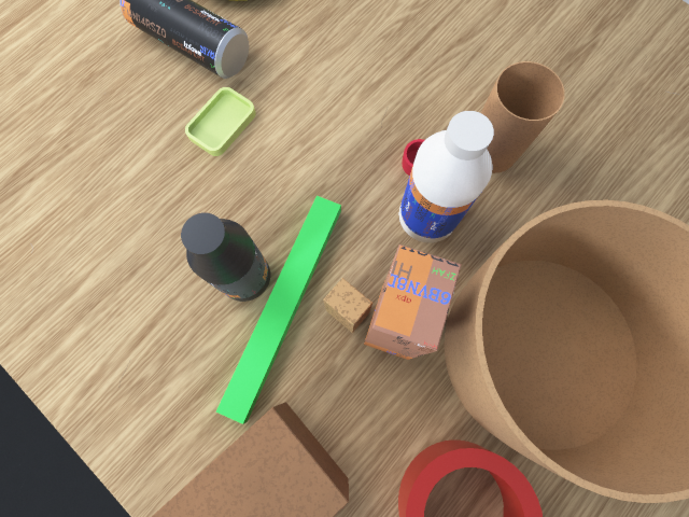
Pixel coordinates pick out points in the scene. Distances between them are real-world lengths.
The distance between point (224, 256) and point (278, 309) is 10.0 cm.
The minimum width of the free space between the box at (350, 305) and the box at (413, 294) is 0.4 cm.
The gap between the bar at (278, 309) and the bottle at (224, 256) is 1.0 cm.
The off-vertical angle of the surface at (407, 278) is 90°.
